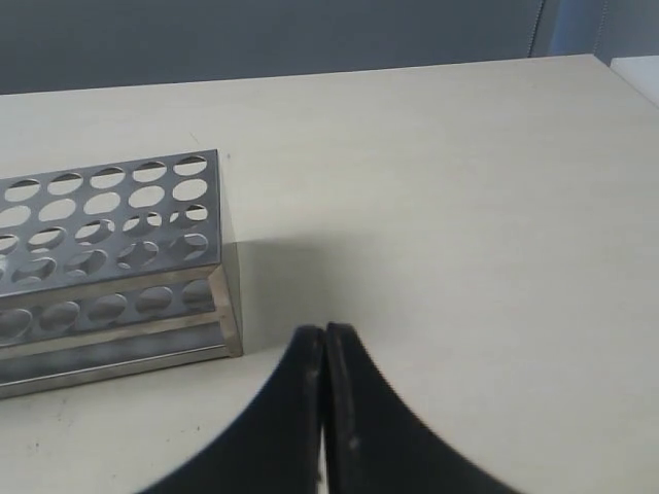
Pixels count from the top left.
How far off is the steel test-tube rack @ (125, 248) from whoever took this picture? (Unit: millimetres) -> 270 mm
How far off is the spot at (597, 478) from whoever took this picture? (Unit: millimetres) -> 256 mm
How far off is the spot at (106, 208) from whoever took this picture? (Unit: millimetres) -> 300 mm
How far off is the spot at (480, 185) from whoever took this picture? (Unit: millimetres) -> 448 mm
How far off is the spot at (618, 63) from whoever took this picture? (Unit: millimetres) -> 640 mm
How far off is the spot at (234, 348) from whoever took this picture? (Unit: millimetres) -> 314 mm
